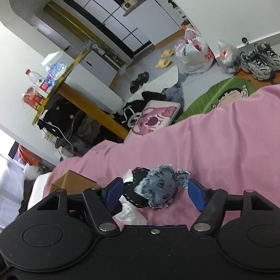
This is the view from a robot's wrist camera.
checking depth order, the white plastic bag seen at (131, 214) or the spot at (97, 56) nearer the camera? white plastic bag seen at (131, 214)
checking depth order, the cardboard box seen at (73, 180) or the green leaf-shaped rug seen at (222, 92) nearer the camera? cardboard box
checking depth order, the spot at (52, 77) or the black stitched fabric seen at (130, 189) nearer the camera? black stitched fabric seen at (130, 189)
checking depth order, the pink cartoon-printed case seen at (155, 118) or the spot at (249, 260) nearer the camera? spot at (249, 260)
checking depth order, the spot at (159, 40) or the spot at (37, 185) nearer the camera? spot at (37, 185)
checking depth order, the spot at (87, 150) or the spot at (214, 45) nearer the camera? spot at (214, 45)
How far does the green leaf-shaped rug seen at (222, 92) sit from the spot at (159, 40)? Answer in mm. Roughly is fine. 1656
